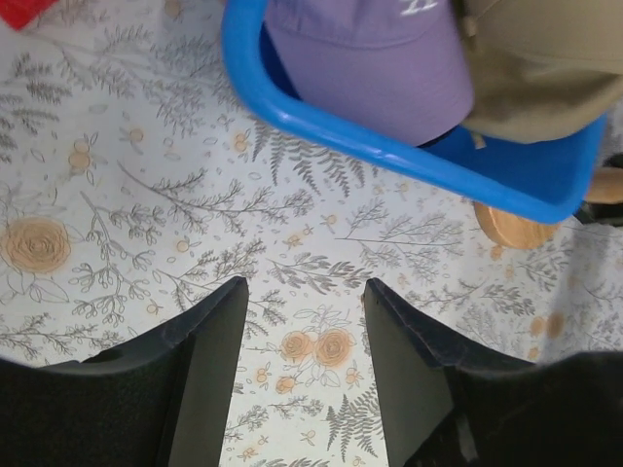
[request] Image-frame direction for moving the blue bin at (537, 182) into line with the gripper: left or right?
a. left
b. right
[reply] a
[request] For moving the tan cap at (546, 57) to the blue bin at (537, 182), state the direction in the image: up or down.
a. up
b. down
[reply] b
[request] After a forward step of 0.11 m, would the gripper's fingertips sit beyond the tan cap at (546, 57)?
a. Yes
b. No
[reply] b
